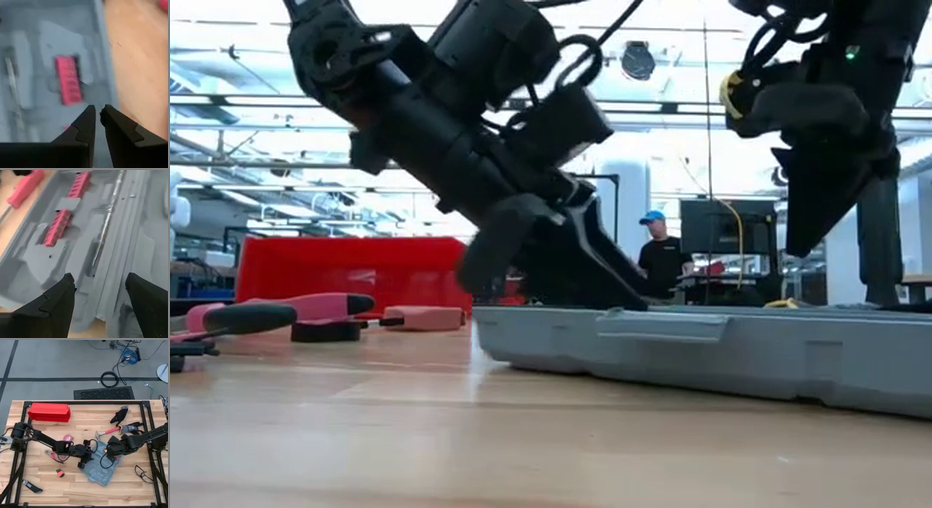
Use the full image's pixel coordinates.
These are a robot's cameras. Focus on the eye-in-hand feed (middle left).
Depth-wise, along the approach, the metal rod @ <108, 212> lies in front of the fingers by 8.0 cm.
